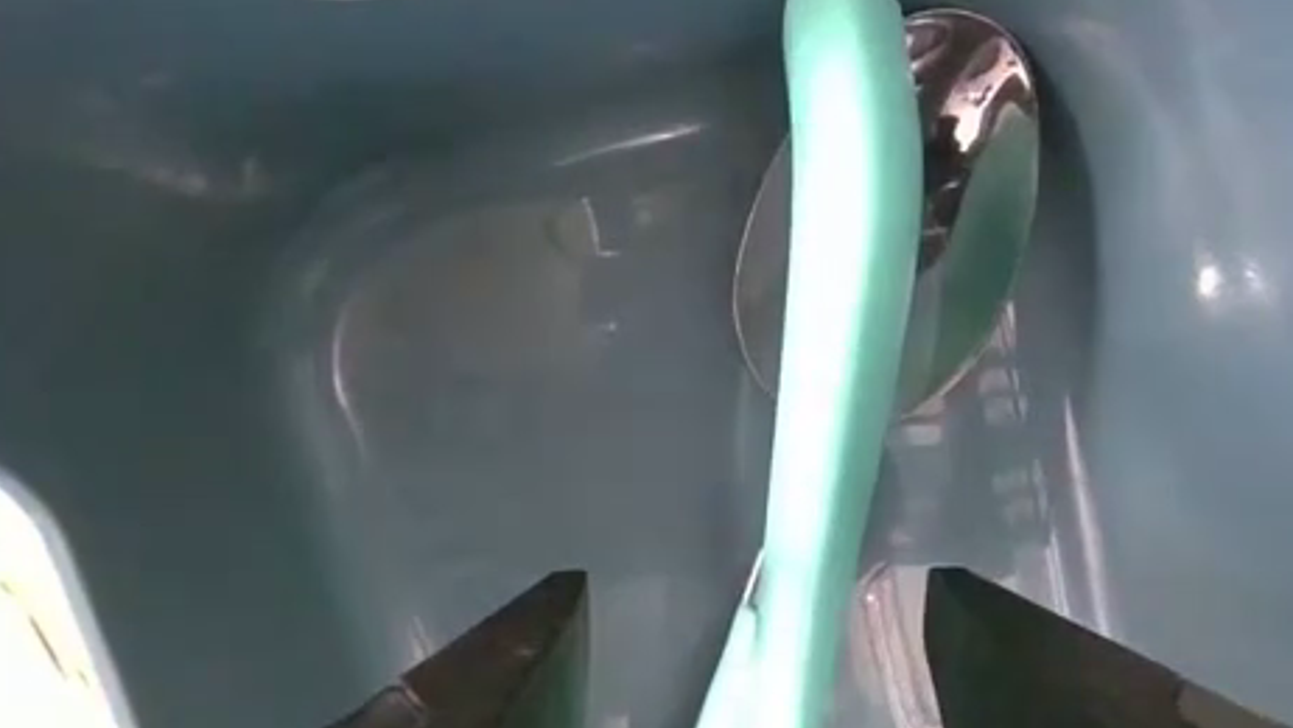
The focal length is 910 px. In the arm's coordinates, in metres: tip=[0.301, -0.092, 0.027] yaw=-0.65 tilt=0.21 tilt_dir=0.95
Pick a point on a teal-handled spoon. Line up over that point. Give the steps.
Teal-handled spoon: pixel (832, 424)
Where the gripper would land: (765, 607)
Gap right in the picture ≈ 0.007 m
Gap up in the picture ≈ 0.023 m
Picture right, in the arm's axes = (cos(yaw), sin(yaw)) = (cos(-0.65), sin(-0.65)) = (0.796, -0.605)
Picture up, in the arm's axes = (-sin(yaw), cos(yaw)) = (0.605, 0.796)
Move = gap right × picture right + gap up × picture up = 0.007 × (0.796, -0.605) + 0.023 × (0.605, 0.796) = (0.019, 0.014) m
New position = tip + move = (0.301, -0.092) + (0.019, 0.014) = (0.320, -0.078) m
Length of the move = √(0.019² + 0.014²) = 0.024 m
Lined up to begin with (within 0.02 m)? 0.024 ≥ 0.02, so no
